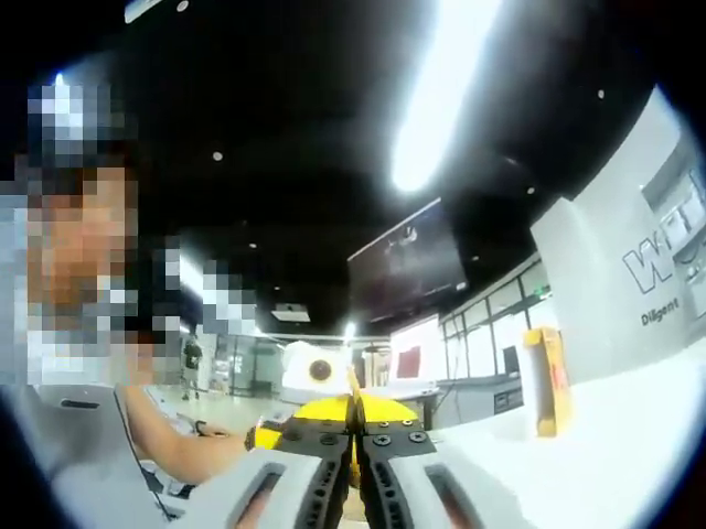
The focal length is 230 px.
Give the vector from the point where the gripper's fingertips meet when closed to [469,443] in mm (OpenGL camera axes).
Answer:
(244, -298, -261)

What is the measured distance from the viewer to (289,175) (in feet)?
6.904

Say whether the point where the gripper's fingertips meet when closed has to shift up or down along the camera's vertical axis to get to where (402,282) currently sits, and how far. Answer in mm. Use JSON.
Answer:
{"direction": "up", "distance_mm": 69}

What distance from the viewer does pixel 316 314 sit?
4988mm

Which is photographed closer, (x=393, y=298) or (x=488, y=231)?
(x=393, y=298)

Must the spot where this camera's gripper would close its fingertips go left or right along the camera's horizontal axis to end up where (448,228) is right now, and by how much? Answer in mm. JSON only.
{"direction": "right", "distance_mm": 303}

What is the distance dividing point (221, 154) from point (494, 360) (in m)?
5.326

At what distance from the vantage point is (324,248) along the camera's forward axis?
10.348ft

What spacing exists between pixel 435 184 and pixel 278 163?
1622 mm

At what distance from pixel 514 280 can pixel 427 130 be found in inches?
131.74

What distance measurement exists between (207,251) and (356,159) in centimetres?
263.8

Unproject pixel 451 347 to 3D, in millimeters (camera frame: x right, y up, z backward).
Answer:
(2307, -1477, -5147)

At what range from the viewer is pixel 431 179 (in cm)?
215.3

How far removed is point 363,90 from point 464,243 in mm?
2432

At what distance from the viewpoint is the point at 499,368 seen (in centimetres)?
361.7

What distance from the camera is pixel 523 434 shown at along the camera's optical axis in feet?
1.087

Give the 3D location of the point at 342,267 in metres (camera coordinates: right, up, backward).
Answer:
(-0.199, 0.289, -3.526)

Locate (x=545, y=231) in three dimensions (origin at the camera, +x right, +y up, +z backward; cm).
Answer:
(239.5, 68.9, -216.0)

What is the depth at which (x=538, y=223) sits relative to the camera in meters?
2.269

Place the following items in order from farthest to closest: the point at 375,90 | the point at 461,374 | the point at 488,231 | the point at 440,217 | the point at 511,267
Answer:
the point at 461,374, the point at 511,267, the point at 488,231, the point at 375,90, the point at 440,217

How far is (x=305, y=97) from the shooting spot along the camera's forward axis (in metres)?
1.378

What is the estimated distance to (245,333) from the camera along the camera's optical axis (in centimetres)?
499.7

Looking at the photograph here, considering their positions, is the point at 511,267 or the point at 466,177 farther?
the point at 511,267

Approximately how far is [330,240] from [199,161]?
76.20 inches

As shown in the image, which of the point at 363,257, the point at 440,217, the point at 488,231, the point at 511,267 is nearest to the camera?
the point at 440,217

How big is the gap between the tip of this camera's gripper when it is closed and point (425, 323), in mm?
733

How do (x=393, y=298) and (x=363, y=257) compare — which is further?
(x=363, y=257)
